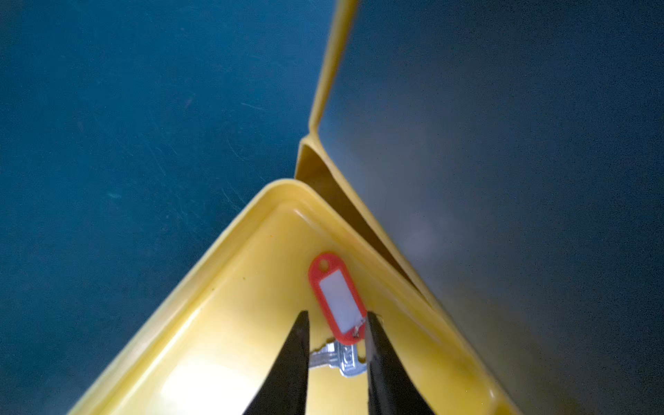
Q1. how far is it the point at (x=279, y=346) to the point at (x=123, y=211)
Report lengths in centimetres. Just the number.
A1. 10.6

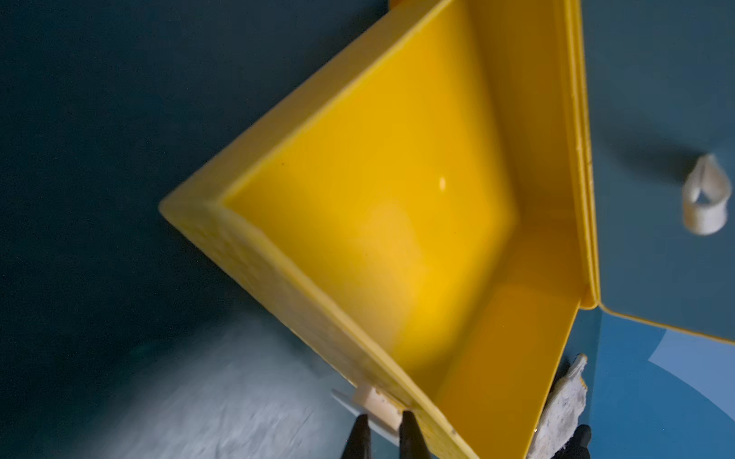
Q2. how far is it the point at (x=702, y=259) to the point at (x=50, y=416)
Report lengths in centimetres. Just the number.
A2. 23.2

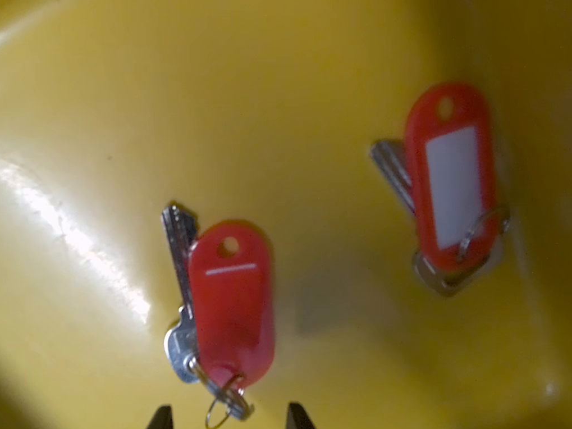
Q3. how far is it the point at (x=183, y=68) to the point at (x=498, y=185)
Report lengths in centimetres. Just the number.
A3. 9.2

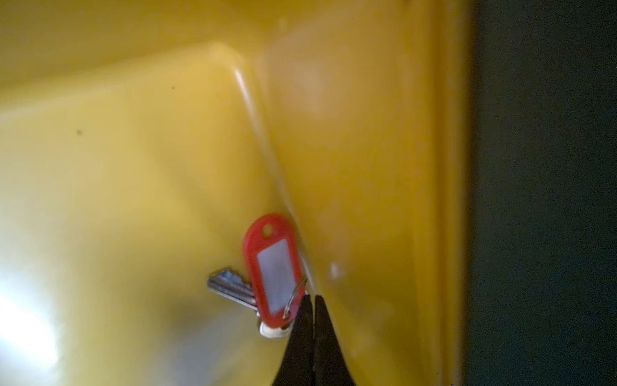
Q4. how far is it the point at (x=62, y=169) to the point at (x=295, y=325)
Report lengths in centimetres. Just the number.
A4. 8.7

